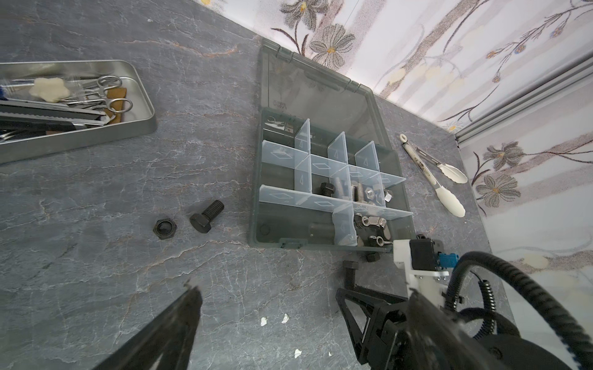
Query: How far in front of the end effector tip, along its axis, is the black screw at (200, 220) (cm)? Tell me briefly.
Result: About 14.1cm, forward only.
Query: so is the black nut at (165, 228) left of the tool tip or what
Answer yes or no.
Result: yes
Query: Which way is the black screw at (200, 220) from the gripper, left or right? Tell me briefly.
Result: Left, that's it.
Query: From where this photo was taken, how far away is the black nut at (165, 228) (cm)? Answer in a sentence.
Result: I'd estimate 24.2cm.
